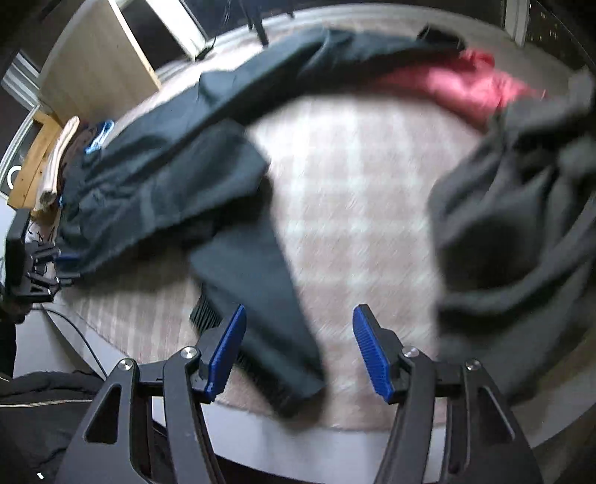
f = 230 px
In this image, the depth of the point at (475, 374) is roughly 5.4 cm.
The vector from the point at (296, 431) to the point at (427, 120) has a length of 27.4 cm.
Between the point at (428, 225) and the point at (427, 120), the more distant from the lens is the point at (427, 120).
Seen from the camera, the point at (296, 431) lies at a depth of 11.7 cm.
